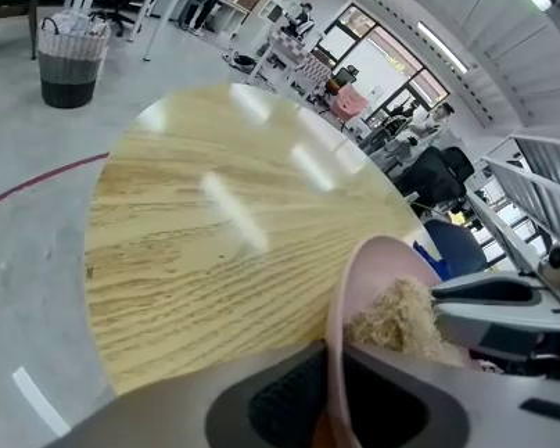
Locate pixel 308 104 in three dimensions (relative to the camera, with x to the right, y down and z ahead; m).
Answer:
(0.508, -2.497, 4.080)

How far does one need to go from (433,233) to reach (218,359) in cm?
128.8

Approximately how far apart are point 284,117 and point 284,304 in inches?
10.89

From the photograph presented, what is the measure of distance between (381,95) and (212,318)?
19.912 feet

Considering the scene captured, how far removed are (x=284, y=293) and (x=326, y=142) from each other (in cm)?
30.1

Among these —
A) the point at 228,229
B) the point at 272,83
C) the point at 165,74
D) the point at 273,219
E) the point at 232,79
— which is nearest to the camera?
the point at 228,229

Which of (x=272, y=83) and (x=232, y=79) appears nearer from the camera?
(x=232, y=79)

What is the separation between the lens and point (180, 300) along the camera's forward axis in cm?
9.9

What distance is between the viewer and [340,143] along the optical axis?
40.0 centimetres

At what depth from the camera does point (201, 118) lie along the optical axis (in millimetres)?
185

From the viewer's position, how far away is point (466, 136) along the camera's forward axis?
11.878 ft

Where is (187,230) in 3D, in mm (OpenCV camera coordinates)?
(-53, 4, 121)

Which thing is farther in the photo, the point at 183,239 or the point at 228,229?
the point at 228,229

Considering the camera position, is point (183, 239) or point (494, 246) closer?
point (183, 239)

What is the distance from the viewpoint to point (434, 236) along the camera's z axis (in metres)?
0.988

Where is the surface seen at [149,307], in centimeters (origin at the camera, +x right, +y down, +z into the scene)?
(-6.2, 3.7, 8.9)

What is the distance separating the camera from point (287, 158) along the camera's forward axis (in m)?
0.233

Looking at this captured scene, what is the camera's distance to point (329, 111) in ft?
15.031

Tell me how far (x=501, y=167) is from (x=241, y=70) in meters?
3.571

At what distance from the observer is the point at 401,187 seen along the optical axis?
1707 millimetres

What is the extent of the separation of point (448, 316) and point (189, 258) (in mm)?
161

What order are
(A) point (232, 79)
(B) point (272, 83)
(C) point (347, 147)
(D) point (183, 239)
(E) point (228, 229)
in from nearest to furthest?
(D) point (183, 239), (E) point (228, 229), (C) point (347, 147), (A) point (232, 79), (B) point (272, 83)

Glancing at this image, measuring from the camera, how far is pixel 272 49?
224.9 centimetres
